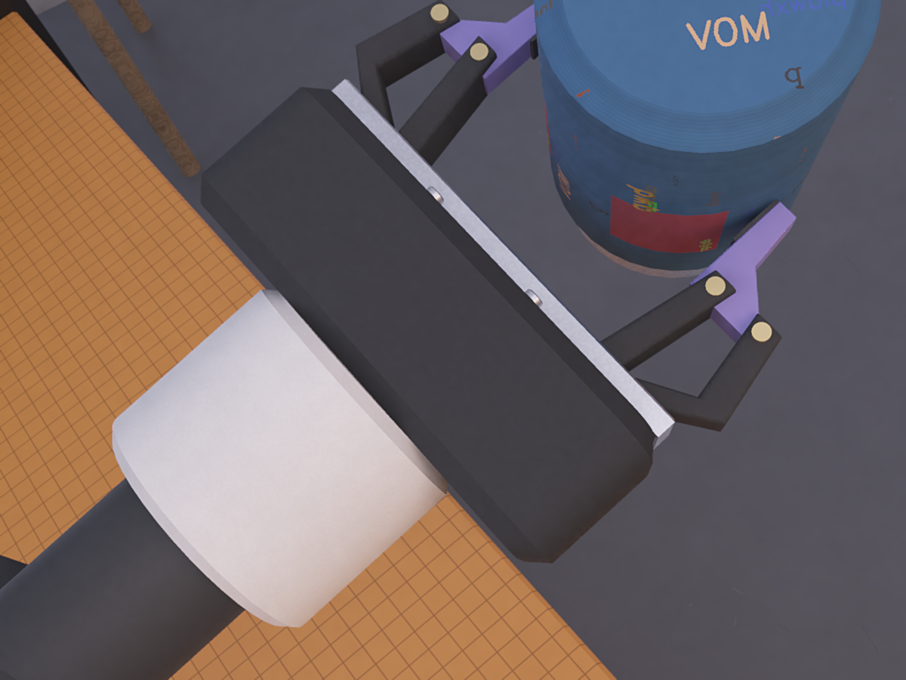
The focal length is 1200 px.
Does the jar located at [690, 115] fall at a range of less than 20cm from the camera?
Options: Yes | No
No
Does the surface at [303, 385] fall at a range of less than 63cm from the camera?
Options: No | Yes
Yes
Does the surface at [787, 178] fall at a range of less than 60cm from the camera?
Options: Yes | No
Yes
